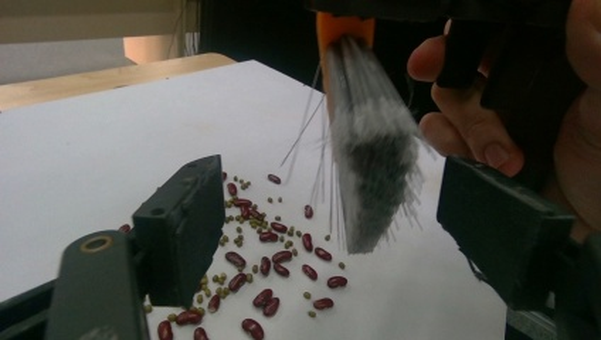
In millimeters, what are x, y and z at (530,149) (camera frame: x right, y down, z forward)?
(99, -9, 131)

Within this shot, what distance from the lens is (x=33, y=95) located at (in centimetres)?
38.0

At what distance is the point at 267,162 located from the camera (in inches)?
13.84

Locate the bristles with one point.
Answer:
(372, 170)

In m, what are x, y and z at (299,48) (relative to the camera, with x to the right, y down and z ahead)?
(-0.002, -0.393, 0.995)

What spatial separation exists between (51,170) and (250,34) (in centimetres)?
103.4

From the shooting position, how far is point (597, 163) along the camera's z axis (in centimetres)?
11.0

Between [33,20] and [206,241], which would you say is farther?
[33,20]

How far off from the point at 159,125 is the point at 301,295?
0.851ft

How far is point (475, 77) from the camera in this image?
0.492ft

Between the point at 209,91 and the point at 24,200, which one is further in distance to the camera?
the point at 209,91

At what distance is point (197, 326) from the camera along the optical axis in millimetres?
195

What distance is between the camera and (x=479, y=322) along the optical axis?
0.24 metres

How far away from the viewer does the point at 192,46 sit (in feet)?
5.32

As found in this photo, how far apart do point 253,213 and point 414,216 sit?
0.17 meters

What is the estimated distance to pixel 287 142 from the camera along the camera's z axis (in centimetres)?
39.4

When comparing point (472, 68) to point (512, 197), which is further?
point (472, 68)

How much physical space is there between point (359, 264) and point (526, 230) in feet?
0.68
